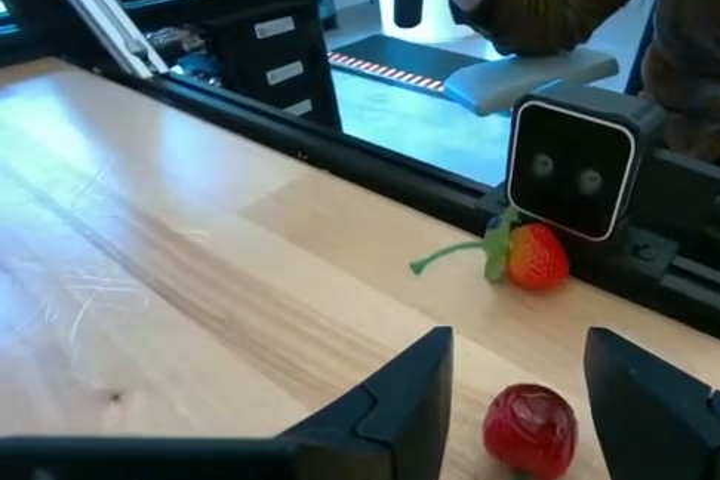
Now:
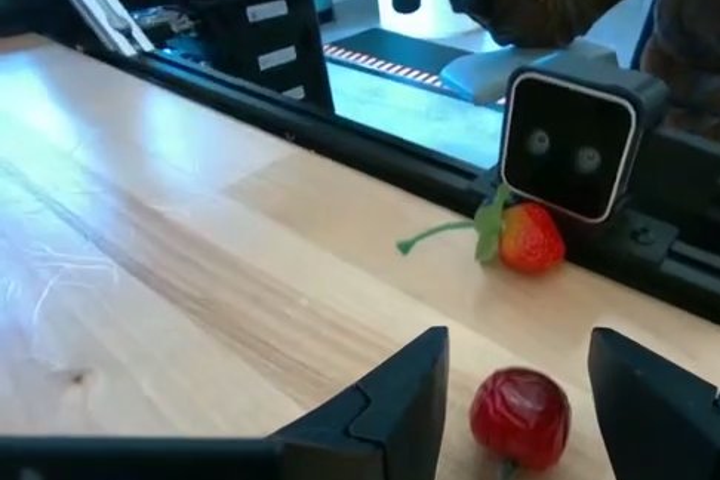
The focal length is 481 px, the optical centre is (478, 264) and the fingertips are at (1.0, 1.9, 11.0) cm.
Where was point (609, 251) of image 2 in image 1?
[612, 267]
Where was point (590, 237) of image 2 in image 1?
[593, 254]
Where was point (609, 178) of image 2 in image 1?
[610, 200]
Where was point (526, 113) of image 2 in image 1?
[531, 138]
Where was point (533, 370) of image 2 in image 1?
[542, 387]
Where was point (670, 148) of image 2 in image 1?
[668, 171]
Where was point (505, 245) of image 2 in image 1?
[513, 263]
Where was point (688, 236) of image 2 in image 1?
[687, 251]
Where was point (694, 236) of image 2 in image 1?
[693, 250]
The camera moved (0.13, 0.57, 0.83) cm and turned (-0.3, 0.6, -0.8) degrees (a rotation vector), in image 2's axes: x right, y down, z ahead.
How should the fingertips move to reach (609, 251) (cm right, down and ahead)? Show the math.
Same point in image 1: (612, 267)
Lens distortion: small, but the parallax is too slight for a reliable depth
Estimated depth ≈ 16.6 cm
Right of the camera = (x - centre x) · depth / focal length = (609 - 478) · 16.6 / 481 = 4.5 cm
Down from the camera = (y - centre y) · depth / focal length = (251 - 264) · 16.6 / 481 = -0.4 cm
From the fingertips = (right, down, depth) - fingertips = (4.5, -0.4, 16.6) - (1.0, 1.9, 11.0) = (3.5, -2.3, 5.6) cm
Between the fingers? no
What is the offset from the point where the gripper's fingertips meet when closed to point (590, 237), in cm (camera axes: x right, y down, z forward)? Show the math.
Same point in image 1: (593, 254)
Lens distortion: small
Corrected for the turn = (593, 254) rotated by (0.3, -0.6, 0.8) degrees = (588, 253)
Shift in y = 253 - 237 = 16 px
Pixels from centre = 253 - 264 = -11 px
Depth = (focal length · move down - pixels from centre · move ahead) / shift = (481 · 0.57 - (-11) · 0.83) / 16 = (274.17 - (-9.13)) / 16 = 283.3 / 16 = 17.7 cm
Right of the camera = (x - centre x) · depth / focal length = (590 - 478) · 17.7 / 481 = 4.1 cm
Down from the camera = (y - centre y) · depth / focal length = (237 - 264) · 17.7 / 481 = -1.0 cm
From the fingertips = (right, down, depth) - fingertips = (4.1, -1.0, 17.7) - (1.0, 1.9, 11.0) = (3.1, -2.9, 6.7) cm
Between the fingers? no
